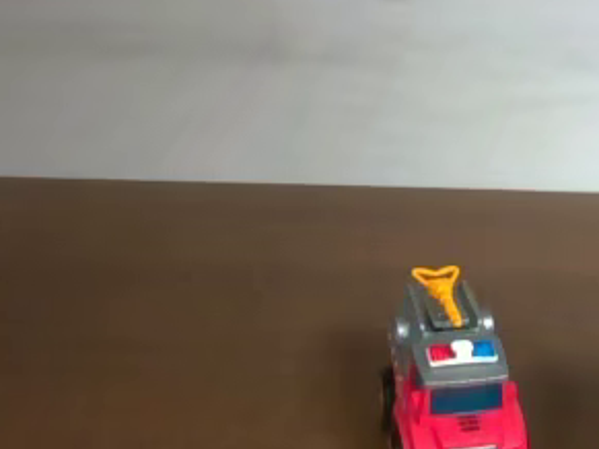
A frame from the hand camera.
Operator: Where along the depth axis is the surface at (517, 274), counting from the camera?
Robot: 0.464 m.
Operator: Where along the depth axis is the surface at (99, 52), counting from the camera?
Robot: 0.636 m.
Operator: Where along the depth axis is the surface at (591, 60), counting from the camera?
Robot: 0.539 m.
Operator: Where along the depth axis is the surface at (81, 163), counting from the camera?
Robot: 0.685 m.
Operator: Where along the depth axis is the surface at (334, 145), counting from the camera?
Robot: 0.621 m.
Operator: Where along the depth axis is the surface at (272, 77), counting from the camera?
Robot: 0.609 m.
